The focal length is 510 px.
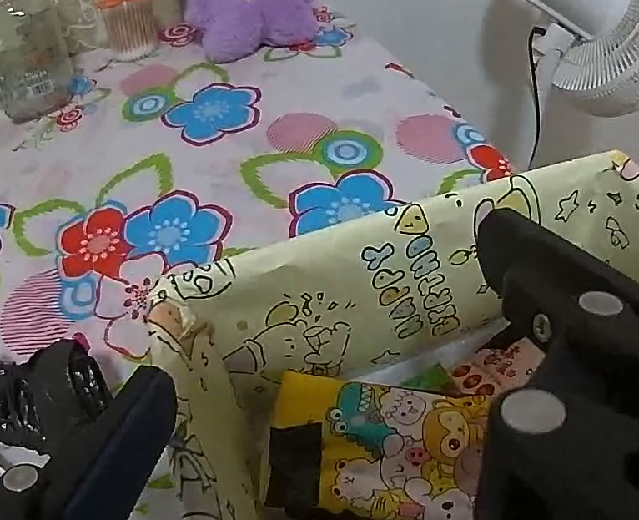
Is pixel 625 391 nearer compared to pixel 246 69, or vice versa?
pixel 625 391

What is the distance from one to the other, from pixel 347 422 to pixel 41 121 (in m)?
0.429

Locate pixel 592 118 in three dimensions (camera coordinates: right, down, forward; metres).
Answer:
(0.591, -0.303, 0.973)

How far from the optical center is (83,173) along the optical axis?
1.202 feet

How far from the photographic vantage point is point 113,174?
360 mm

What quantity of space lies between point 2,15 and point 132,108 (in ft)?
0.520

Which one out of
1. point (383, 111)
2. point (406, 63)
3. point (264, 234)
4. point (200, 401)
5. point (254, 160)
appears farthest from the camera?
point (406, 63)

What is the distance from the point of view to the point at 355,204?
0.319 metres

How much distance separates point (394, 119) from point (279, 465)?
292mm

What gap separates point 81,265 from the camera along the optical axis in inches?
11.79

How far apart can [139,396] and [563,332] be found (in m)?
0.082

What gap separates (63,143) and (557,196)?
1.281 ft

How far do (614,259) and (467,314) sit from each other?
2.78 inches

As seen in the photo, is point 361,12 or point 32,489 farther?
point 361,12

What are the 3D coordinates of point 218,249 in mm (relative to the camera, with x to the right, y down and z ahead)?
(-60, -6, 301)

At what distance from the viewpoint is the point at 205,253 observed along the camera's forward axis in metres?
0.301

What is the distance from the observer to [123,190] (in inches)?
13.65

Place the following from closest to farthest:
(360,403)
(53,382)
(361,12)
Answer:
(360,403) → (53,382) → (361,12)

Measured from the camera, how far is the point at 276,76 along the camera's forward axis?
1.449 feet

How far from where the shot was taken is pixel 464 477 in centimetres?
15.0

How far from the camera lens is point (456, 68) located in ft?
2.518

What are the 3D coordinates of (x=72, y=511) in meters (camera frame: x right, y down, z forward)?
(-0.042, 0.042, 0.071)

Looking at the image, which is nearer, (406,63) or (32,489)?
(32,489)
